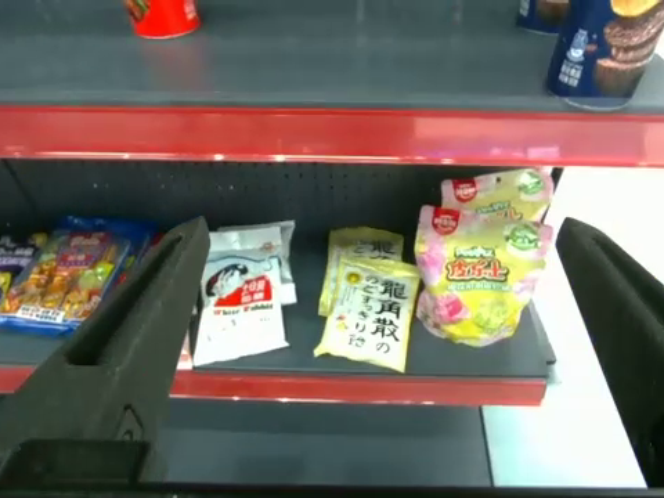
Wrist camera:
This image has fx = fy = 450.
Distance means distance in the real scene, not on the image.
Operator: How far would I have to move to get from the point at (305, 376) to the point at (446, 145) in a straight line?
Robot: 428 millimetres
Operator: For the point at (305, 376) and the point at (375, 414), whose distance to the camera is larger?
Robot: the point at (375, 414)
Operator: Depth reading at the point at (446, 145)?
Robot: 343 millimetres
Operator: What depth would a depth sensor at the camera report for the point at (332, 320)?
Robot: 684 millimetres
